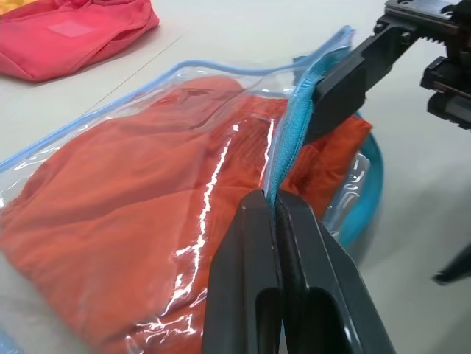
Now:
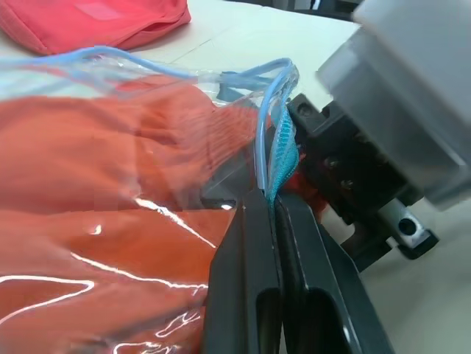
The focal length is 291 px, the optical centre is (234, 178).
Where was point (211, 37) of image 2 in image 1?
[181, 35]
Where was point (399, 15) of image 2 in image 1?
out of view
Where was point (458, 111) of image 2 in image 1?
moved
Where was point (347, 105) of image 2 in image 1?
moved
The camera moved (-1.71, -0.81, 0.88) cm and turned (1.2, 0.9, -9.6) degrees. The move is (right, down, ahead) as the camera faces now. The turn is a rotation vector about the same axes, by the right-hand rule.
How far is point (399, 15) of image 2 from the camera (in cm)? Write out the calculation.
In image 1: out of view, so can't triangulate
Depth ≈ 6.2 cm
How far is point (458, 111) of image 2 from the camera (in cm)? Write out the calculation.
In image 1: it moved, so can't triangulate
Depth ≈ 5.8 cm
